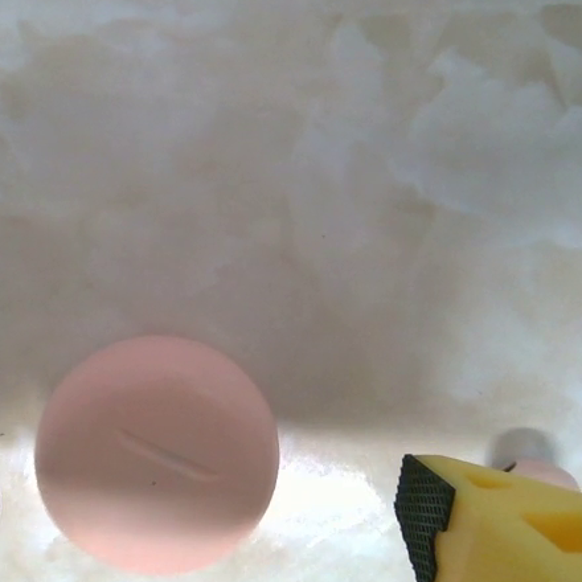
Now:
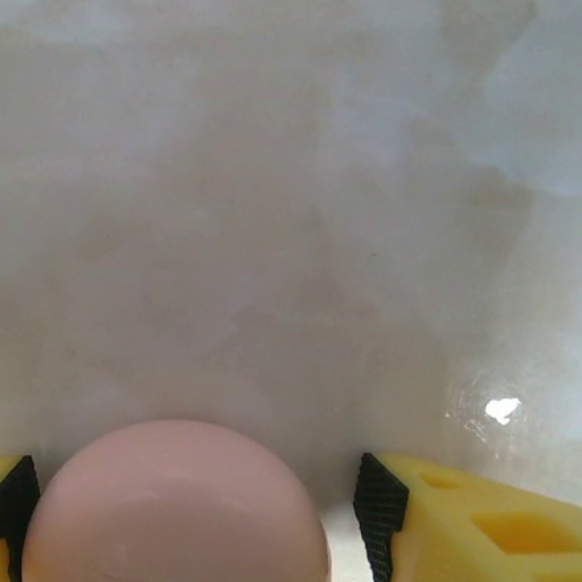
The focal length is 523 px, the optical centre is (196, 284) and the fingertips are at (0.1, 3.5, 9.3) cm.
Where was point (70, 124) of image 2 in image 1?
[118, 110]
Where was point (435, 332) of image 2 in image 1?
[361, 301]
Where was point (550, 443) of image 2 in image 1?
[439, 400]
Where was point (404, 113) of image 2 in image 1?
[353, 137]
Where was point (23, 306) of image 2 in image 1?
[56, 242]
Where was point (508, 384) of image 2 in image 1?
[410, 349]
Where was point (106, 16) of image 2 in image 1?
[157, 40]
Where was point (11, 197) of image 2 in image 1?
[63, 157]
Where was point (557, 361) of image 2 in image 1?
[446, 335]
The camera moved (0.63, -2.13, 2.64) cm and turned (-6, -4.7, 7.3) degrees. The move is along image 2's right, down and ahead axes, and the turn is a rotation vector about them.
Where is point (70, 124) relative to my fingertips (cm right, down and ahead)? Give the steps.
In image 1: (118, 110)
Lens distortion: small
Corrected for the turn = (118, 110) rotated by (6, 4.7, -7.3) degrees = (133, 58)
Parallax in y = 58 - 124 = -66 px
Pixels from centre = 58 - 284 = -226 px
Depth = (focal length * move down - pixels from centre * move ahead) / parallax = (523 * (-2.13) - (-226) * 2.64) / (-66) = (-1113.99 - (-596.64)) / (-66) = -517.35 / (-66) = 7.8 cm
Right of the camera = (x - centre x) * depth / focal length = (70 - 196) * 7.8 / 523 = -1.9 cm
Down from the camera = (y - centre y) * depth / focal length = (124 - 284) * 7.8 / 523 = -2.4 cm
From the fingertips = (right, down, depth) - fingertips = (-1.9, -2.4, 7.8) - (0.1, 3.5, 9.3) = (-2.0, -5.9, -1.5) cm
If I closed now, would that point be between the fingertips? no
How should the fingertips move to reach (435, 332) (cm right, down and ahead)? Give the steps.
In image 1: (361, 301)
Lens distortion: small
Corrected for the turn = (361, 301) rotated by (6, 4.7, -7.3) degrees = (408, 221)
Parallax in y = 221 - 332 = -111 px
Pixels from centre = 221 - 284 = -63 px
Depth = (focal length * move down - pixels from centre * move ahead) / parallax = (523 * (-2.13) - (-63) * 2.64) / (-111) = (-1113.99 - (-166.32)) / (-111) = -947.67 / (-111) = 8.5 cm
Right of the camera = (x - centre x) * depth / focal length = (435 - 196) * 8.5 / 523 = 3.9 cm
Down from the camera = (y - centre y) * depth / focal length = (332 - 284) * 8.5 / 523 = 0.8 cm
From the fingertips = (right, down, depth) - fingertips = (3.9, 0.8, 8.5) - (0.1, 3.5, 9.3) = (3.8, -2.7, -0.8) cm
If I closed now, would that point be between the fingertips? no
